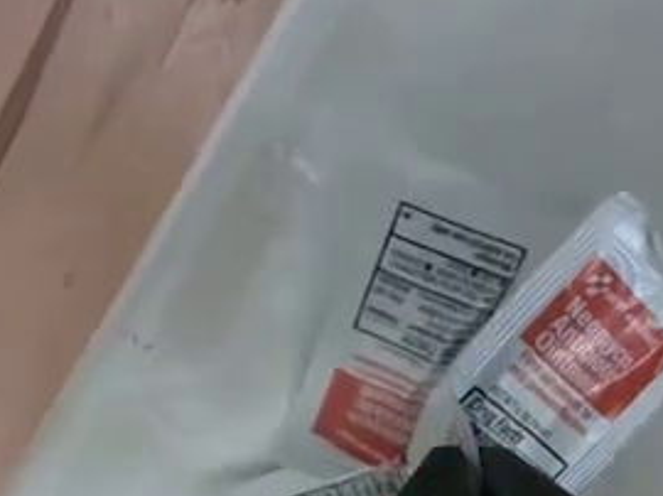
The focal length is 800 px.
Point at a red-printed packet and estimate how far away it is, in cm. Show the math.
Location: (605, 330)
Opposite edges: (521, 283), (653, 408)
Apparent size = √((653 − 521)² + (408 − 283)²) = 182 px
Real size ≈ 3.3 cm
Depth = focal length × real size / apparent size = 800 × 3.3 / 182 = 14.5 cm
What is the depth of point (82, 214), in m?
0.138
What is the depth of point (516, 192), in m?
0.138
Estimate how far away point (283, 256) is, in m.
0.139
